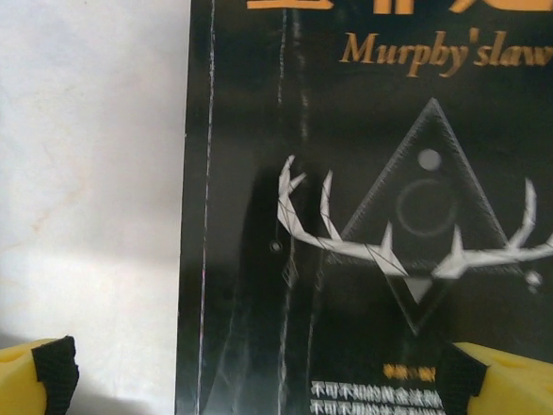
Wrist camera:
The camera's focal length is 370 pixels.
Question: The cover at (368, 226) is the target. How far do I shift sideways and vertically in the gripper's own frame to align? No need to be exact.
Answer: 3 cm right and 2 cm up.

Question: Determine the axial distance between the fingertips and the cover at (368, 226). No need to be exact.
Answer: 3 cm.

